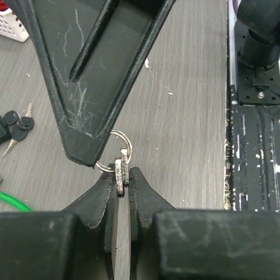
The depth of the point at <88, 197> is 9 cm.
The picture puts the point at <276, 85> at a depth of 44 cm.
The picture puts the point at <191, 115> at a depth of 44 cm.
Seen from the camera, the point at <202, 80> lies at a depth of 47 cm.
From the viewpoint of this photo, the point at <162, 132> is 43 cm away.
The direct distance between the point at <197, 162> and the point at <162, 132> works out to 8 cm.
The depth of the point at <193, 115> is 44 cm.
